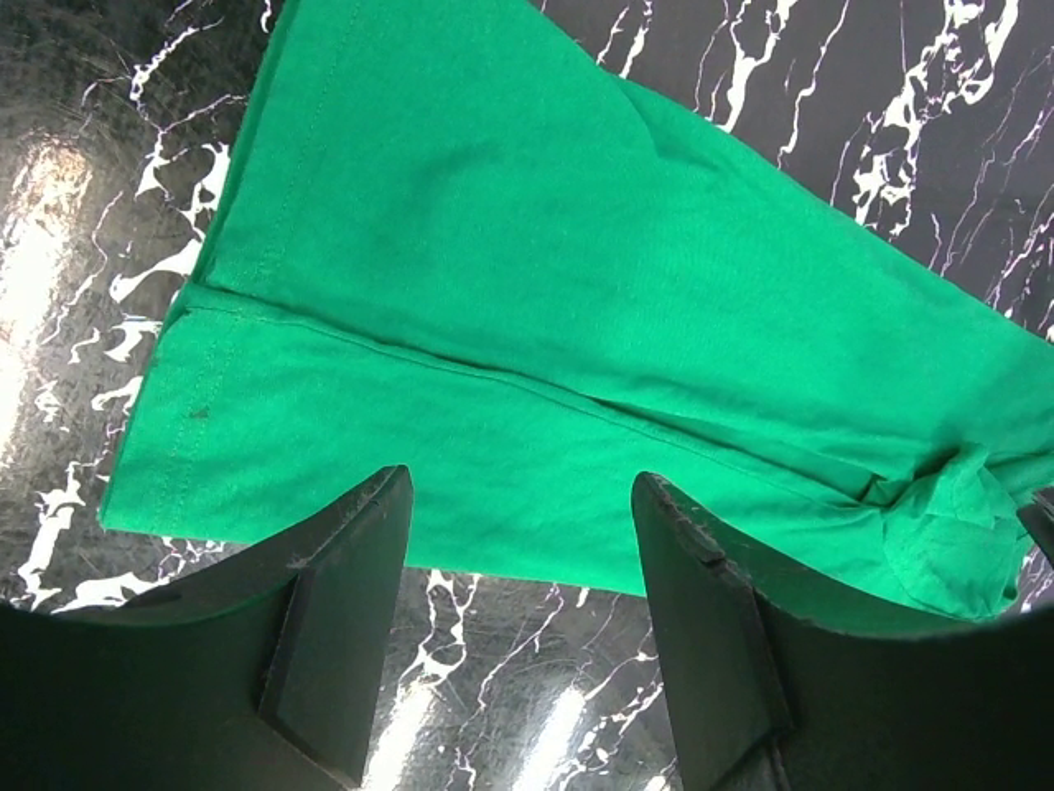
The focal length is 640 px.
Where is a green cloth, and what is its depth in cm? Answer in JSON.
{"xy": [496, 272], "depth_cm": 24.5}
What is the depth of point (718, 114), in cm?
26.4
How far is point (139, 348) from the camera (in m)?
0.207
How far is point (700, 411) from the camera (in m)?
0.308
